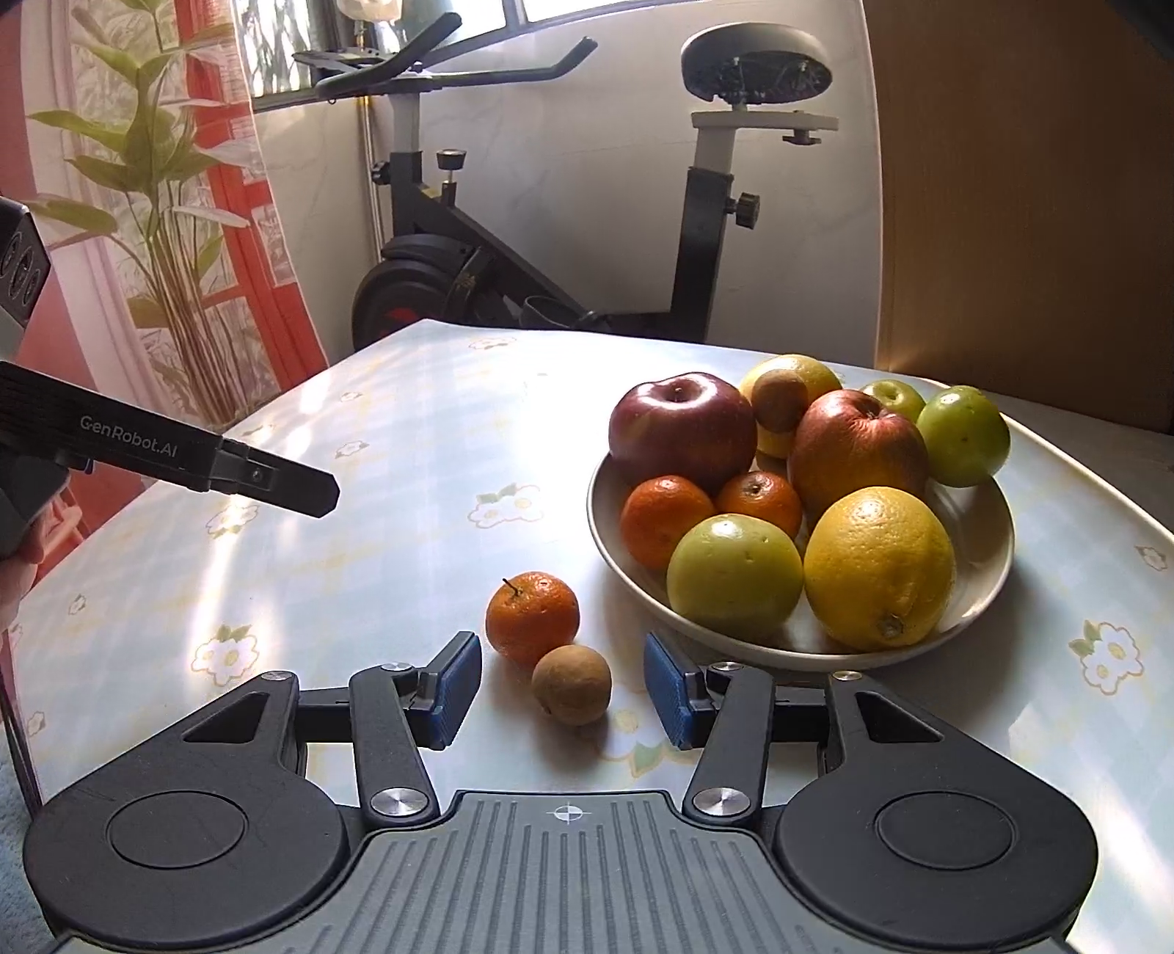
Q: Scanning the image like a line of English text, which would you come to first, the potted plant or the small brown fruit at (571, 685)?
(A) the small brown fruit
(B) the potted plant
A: (B) the potted plant
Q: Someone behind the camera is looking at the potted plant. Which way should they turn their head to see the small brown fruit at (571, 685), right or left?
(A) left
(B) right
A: (B) right
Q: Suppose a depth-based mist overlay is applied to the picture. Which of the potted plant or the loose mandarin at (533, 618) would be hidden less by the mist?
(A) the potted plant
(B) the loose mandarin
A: (B) the loose mandarin
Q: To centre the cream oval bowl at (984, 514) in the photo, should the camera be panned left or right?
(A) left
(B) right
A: (B) right
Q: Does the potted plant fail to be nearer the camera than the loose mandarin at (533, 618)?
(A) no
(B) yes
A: (B) yes
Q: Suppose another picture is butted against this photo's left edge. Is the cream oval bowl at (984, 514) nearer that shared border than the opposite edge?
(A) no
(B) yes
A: (A) no
